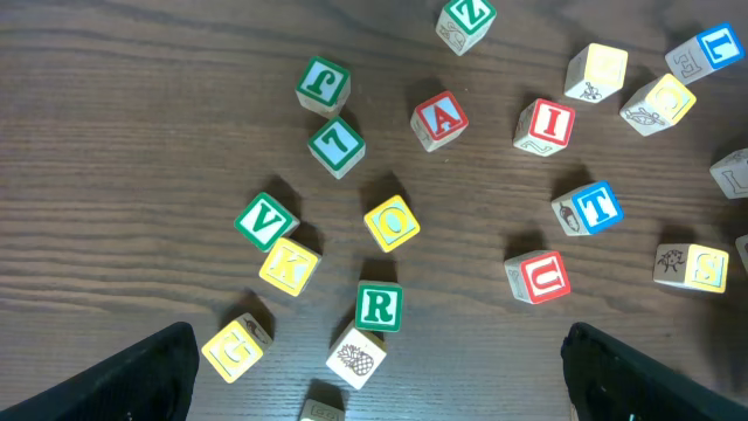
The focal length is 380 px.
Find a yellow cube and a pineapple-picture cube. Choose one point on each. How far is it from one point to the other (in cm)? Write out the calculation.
Yellow cube: at (390, 221), depth ≈ 25.9 cm
Pineapple-picture cube: at (359, 350), depth ≈ 25.0 cm
Gap across the image ≈ 8.7 cm
Depth gap = 25.9 - 25.0 = 0.9 cm
Distance = sqrt(gap across the image^2 + depth gap^2) = sqrt(8.7^2 + 0.9^2) = 8.7 cm
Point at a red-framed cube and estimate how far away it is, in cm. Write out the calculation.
Pixel: (440, 122)
Opposite edges: (416, 133), (461, 108)
Span in pixels = sqrt((461 - 416)^2 + (133 - 108)^2) = 51 px
True span ≈ 3.6 cm
Distance = focal length * true span / span in pixels = 380 * 3.6 / 51 = 26.8 cm
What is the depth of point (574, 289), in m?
0.291
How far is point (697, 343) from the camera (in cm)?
29.2
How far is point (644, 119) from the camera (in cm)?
29.2
